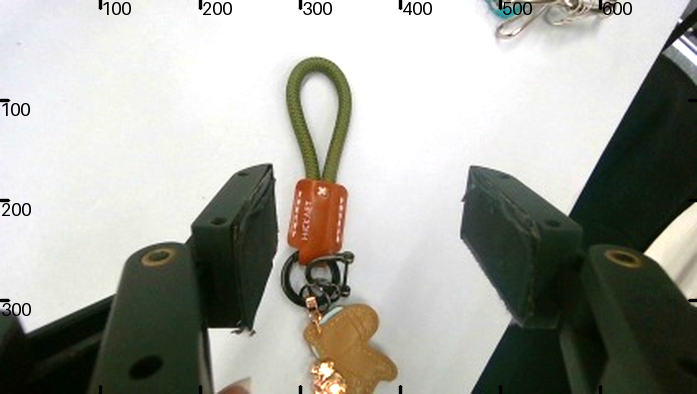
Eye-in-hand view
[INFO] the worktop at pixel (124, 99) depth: 16.7 centimetres
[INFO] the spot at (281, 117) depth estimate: 18.0 centimetres
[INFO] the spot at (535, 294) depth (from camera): 7.8 centimetres
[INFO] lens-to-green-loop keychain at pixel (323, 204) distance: 16.7 centimetres
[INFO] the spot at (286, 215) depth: 17.6 centimetres
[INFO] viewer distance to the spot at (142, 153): 16.6 centimetres
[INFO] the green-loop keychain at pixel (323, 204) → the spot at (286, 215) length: 2.1 centimetres
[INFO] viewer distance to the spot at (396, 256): 18.5 centimetres
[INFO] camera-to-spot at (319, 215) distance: 16.6 centimetres
